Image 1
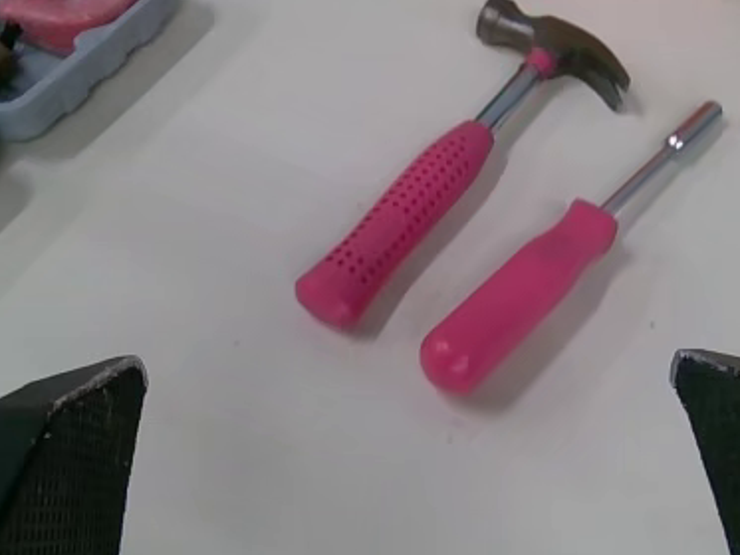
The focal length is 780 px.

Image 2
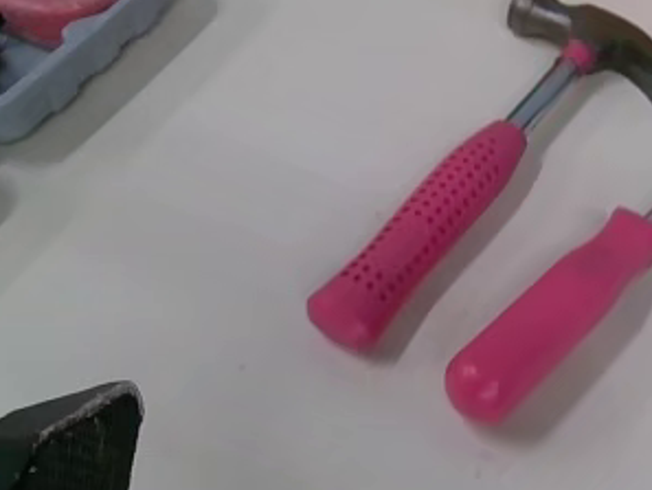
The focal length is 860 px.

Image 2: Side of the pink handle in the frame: right.
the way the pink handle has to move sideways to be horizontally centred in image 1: left.
